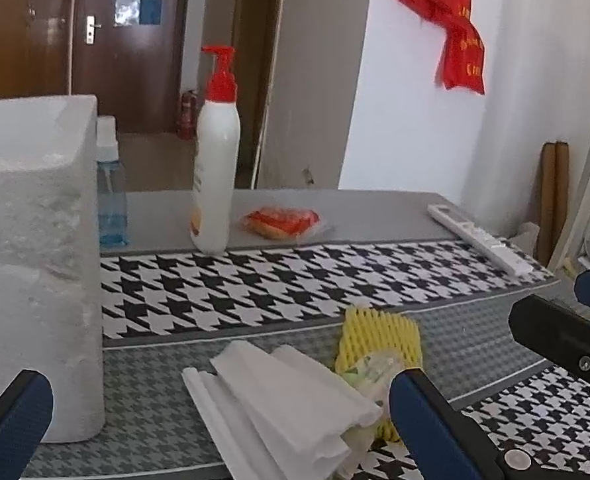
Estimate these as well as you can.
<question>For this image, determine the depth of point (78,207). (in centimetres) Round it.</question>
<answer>14 centimetres.</answer>
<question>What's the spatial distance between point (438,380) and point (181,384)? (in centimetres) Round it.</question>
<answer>Estimated: 20 centimetres.</answer>
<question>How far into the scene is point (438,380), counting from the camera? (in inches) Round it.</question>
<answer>Roughly 12 inches.</answer>
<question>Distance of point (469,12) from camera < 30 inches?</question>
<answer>No.</answer>
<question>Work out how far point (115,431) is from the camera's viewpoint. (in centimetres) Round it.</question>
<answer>Roughly 20 centimetres from the viewpoint.</answer>
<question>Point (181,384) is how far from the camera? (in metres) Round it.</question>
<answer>Around 0.25 metres.</answer>
